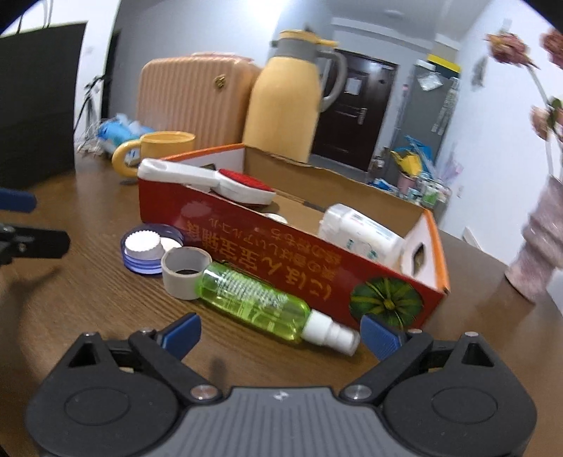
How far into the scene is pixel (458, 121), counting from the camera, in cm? Approximately 178.2 cm.
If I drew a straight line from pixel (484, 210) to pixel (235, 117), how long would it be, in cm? Approximately 127.6 cm.
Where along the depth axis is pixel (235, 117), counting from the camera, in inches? Approximately 18.2 in.
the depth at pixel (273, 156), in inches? Approximately 16.4 in.
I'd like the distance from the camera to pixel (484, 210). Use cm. Approximately 104.4 cm.
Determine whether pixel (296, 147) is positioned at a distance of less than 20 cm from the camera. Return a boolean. False
